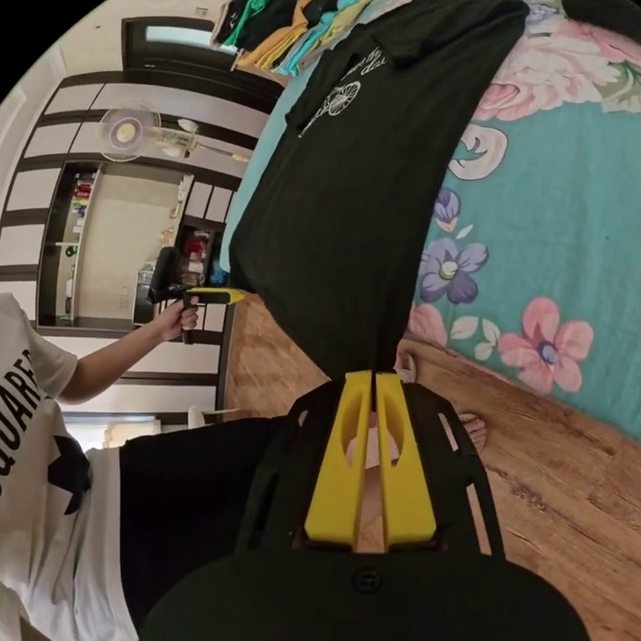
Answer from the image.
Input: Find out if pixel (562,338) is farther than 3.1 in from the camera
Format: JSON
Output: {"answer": true}
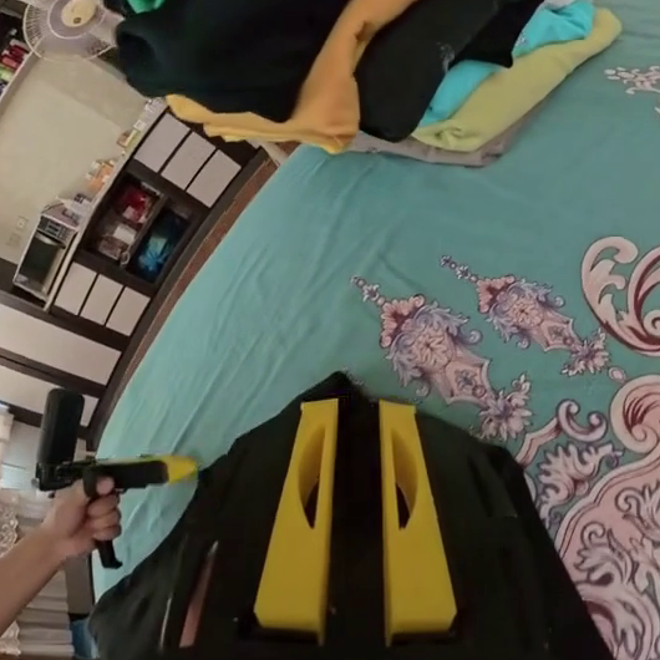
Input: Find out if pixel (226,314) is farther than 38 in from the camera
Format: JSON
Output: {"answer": false}
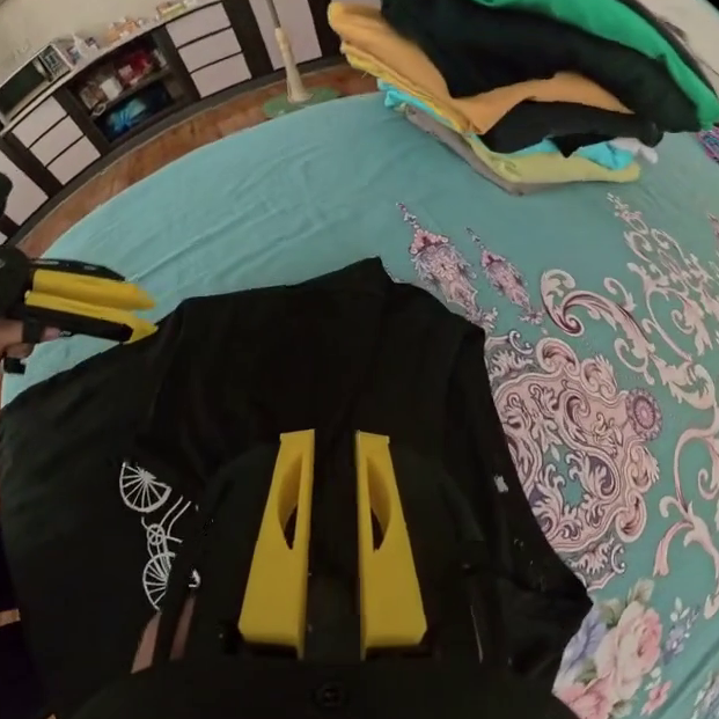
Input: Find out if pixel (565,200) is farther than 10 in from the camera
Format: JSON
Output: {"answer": true}
